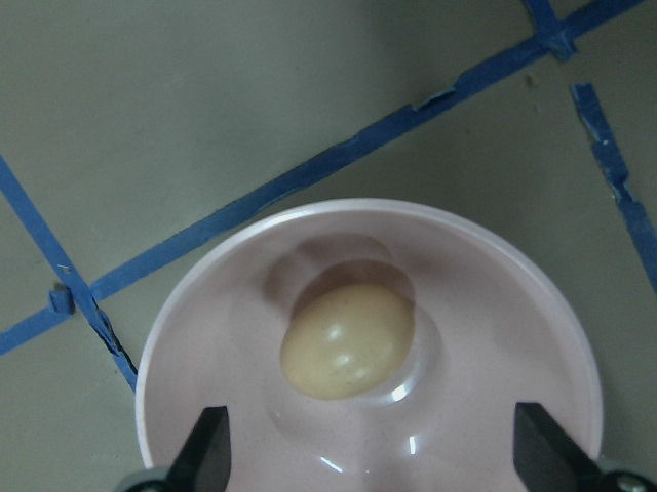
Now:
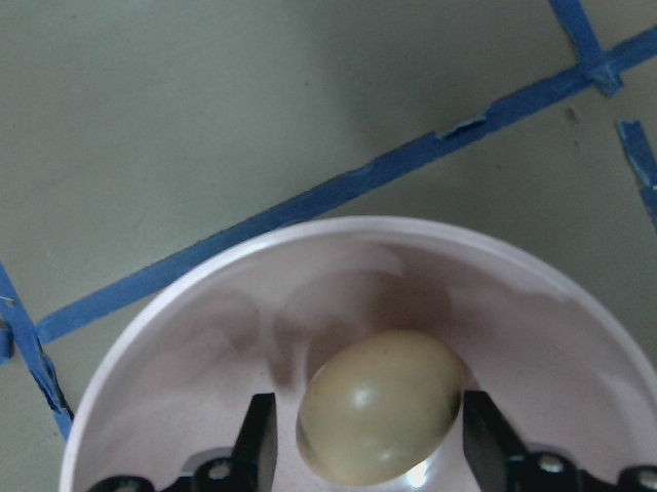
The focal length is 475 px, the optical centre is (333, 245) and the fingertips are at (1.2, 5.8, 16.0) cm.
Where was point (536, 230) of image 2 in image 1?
[501, 185]
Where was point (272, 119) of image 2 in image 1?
[270, 101]
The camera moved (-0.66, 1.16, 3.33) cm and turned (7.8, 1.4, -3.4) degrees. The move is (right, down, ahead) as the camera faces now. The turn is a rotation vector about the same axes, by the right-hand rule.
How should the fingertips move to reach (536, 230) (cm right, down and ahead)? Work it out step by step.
Match in image 1: (501, 185)
Lens distortion: small
Corrected for the turn = (501, 185) rotated by (-7.8, -1.4, 3.4) degrees = (488, 260)
Disparity in x = 488 - 536 = -48 px
Pixels from centre = 488 - 333 = 155 px
Depth = (focal length · move right - pixels from centre · move ahead) / disparity = (475 · (-0.66) - 155 · 3.33) / (-48) = (-313.5 - 516.15) / (-48) = -829.65 / (-48) = 17.3 cm
Right of the camera = (x - centre x) · depth / focal length = (536 - 333) · 17.3 / 475 = 7.4 cm
Down from the camera = (y - centre y) · depth / focal length = (230 - 245) · 17.3 / 475 = -0.5 cm
From the fingertips = (right, down, depth) - fingertips = (7.4, -0.5, 17.3) - (1.2, 5.8, 16.0) = (6.2, -6.3, 1.3) cm
Would the fingertips close on that exact spot? no
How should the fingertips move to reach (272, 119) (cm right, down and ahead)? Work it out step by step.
Match in image 1: (270, 101)
Lens distortion: small
Corrected for the turn = (270, 101) rotated by (-7.8, -1.4, 3.4) degrees = (267, 165)
Disparity in y = 165 - 119 = 46 px
Pixels from centre = 165 - 245 = -80 px
Depth = (focal length · move down - pixels from centre · move ahead) / disparity = (475 · 1.16 - (-80) · 3.33) / 46 = (551 - (-266.4)) / 46 = 817.4 / 46 = 17.8 cm
Right of the camera = (x - centre x) · depth / focal length = (272 - 333) · 17.8 / 475 = -2.3 cm
Down from the camera = (y - centre y) · depth / focal length = (119 - 245) · 17.8 / 475 = -4.7 cm
From the fingertips = (right, down, depth) - fingertips = (-2.3, -4.7, 17.8) - (1.2, 5.8, 16.0) = (-3.5, -10.5, 1.8) cm
Would the fingertips close on that exact spot? no
